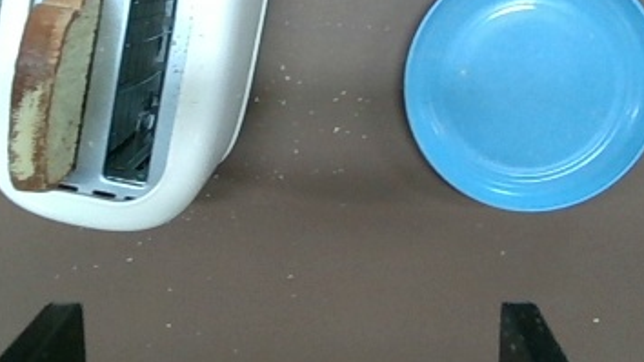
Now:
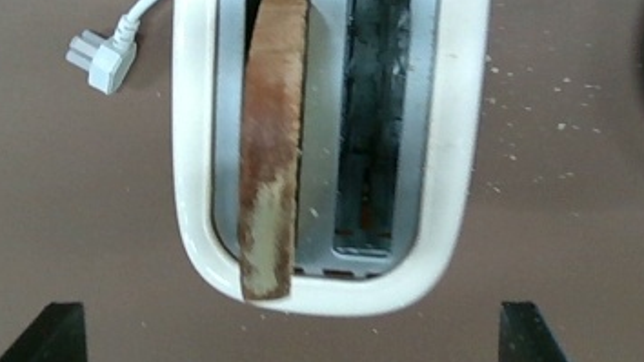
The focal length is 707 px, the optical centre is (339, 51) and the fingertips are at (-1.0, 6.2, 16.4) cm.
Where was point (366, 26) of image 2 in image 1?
[147, 10]
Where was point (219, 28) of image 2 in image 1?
out of view
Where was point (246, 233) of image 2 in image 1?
[13, 128]
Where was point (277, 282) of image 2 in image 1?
[34, 170]
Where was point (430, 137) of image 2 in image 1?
[180, 94]
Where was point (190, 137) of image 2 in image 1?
[2, 75]
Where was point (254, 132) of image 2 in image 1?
[27, 55]
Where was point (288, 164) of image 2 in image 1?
[47, 79]
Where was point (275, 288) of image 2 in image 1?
[33, 175]
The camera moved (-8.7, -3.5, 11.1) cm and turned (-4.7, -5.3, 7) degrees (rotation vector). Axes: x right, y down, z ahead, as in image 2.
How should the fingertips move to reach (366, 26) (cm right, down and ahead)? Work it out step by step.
In image 1: (147, 10)
Lens distortion: small
Without the rotation = (147, 10) rotated by (4.7, 5.3, -7) degrees = (208, -28)
Shift in x = 208 - 366 = -158 px
Pixels from centre = 208 - 339 = -131 px
Depth = (focal length * move right - pixels from centre * move ahead) / shift = (707 * (-8.7) - (-131) * 11.1) / (-158) = (-6150.9 - (-1454.1)) / (-158) = -4696.8 / (-158) = 29.7 cm
Right of the camera = (x - centre x) * depth / focal length = (366 - 339) * 29.7 / 707 = 1.1 cm
Down from the camera = (y - centre y) * depth / focal length = (26 - 51) * 29.7 / 707 = -1.1 cm
Offset = (right, down, depth) - fingertips = (1.1, -1.1, 29.7) - (-1.0, 6.2, 16.4) = (2.1, -7.3, 13.3) cm
Between the fingers? no
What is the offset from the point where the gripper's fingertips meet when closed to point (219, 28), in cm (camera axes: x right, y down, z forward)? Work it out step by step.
In image 1: out of view, so can't triangulate
Depth: about 28.6 cm
Right of the camera = (x - centre x) * depth / focal length = (219 - 339) * 28.6 / 707 = -4.9 cm
Down from the camera = (y - centre y) * depth / focal length = (28 - 51) * 28.6 / 707 = -0.9 cm
Offset = (right, down, depth) - fingertips = (-4.9, -0.9, 28.6) - (-1.0, 6.2, 16.4) = (-3.9, -7.1, 12.2) cm
Between the fingers? no
